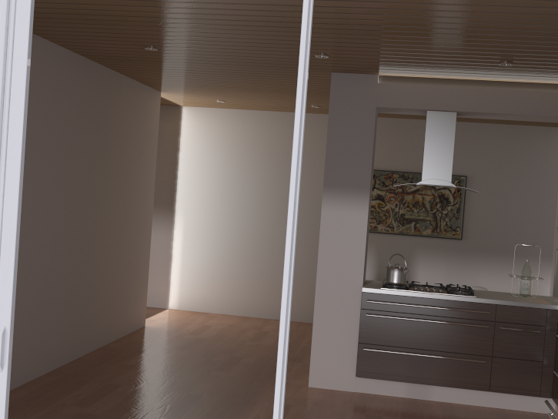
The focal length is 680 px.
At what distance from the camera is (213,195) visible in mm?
9043

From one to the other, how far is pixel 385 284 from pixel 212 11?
291 centimetres

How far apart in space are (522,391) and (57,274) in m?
3.97

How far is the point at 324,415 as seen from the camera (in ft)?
16.8

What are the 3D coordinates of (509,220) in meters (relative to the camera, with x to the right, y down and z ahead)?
(2.85, 0.14, 8.36)

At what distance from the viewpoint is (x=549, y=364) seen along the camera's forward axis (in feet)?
17.8

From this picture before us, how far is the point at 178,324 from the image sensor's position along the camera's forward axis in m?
8.16

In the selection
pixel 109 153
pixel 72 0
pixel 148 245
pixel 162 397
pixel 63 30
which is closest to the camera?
pixel 72 0

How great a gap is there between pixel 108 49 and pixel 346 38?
2.12 metres

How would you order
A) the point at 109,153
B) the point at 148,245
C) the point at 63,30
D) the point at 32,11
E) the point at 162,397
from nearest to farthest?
the point at 32,11
the point at 63,30
the point at 162,397
the point at 109,153
the point at 148,245

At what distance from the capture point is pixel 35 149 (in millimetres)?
5344

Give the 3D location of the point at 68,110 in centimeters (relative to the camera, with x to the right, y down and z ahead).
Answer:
(-177, -83, 582)

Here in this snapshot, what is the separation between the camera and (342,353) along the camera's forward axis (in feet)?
19.1

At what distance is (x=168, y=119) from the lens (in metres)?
9.14

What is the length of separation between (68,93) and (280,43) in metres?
2.02

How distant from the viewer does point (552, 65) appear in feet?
15.9

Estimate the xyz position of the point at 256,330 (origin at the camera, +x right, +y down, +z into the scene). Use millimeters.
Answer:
(-263, 1437, 8103)

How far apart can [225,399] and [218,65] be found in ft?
9.11

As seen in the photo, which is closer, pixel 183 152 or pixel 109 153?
pixel 109 153

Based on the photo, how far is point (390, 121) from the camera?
862cm

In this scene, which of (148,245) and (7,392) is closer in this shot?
(7,392)

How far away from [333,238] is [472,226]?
3.28 meters

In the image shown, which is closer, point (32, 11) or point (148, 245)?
point (32, 11)
